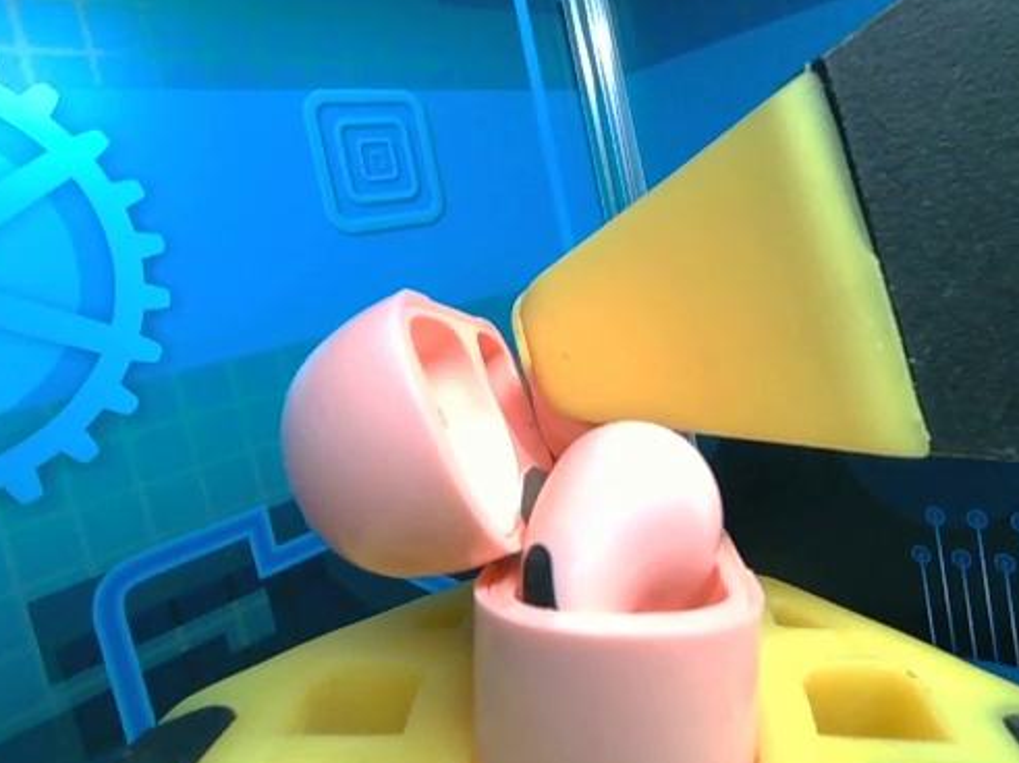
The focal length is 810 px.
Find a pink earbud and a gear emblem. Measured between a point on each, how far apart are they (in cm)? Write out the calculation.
Pink earbud: pixel (625, 531), depth: about 5.8 cm
Gear emblem: pixel (30, 200), depth: about 48.8 cm
Offset across the image: about 36.4 cm
Depth offset = 48.8 - 5.8 = 43.0 cm
Total distance = sqrt(offset across the image^2 + depth offset^2) = sqrt(36.4^2 + 43.0^2) = 56.3 cm
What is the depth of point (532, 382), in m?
0.09
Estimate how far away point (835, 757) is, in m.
0.05
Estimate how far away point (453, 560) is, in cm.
6.1
